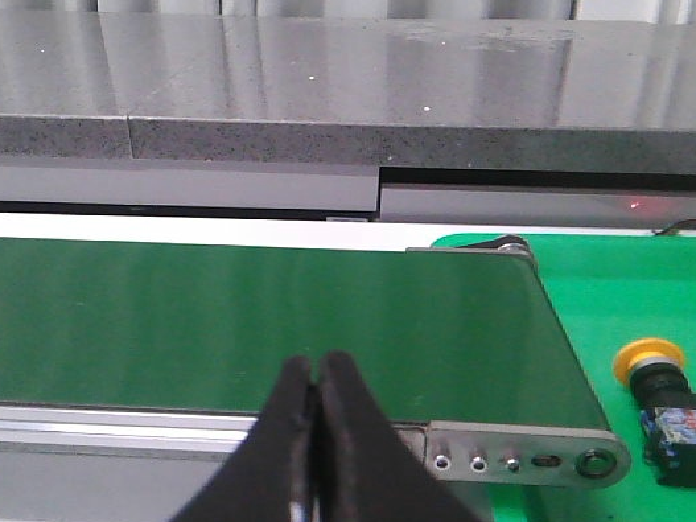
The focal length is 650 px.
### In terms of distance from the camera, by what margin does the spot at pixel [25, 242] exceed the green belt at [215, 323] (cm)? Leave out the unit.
6.7

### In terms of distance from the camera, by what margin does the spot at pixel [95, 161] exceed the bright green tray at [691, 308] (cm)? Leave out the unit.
8.1

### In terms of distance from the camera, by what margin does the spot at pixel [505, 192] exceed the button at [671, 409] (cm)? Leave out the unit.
24.8

